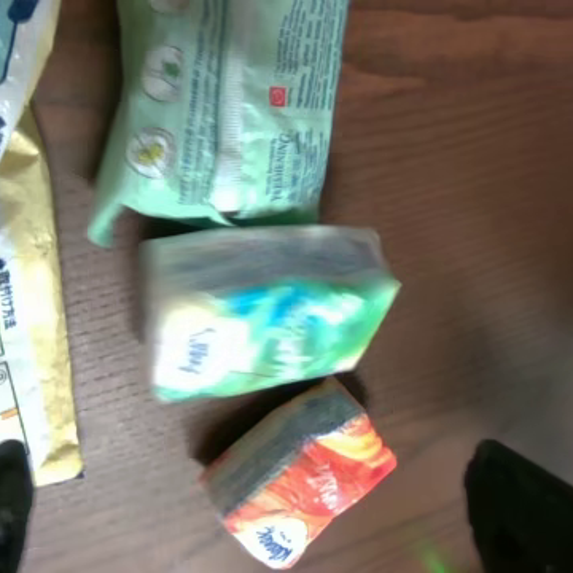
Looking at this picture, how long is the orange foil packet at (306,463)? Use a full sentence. Tip to tip, the orange foil packet at (306,463) measures about 67 mm.
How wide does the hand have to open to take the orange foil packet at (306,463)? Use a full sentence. The width across the orange foil packet at (306,463) works out to 46 mm.
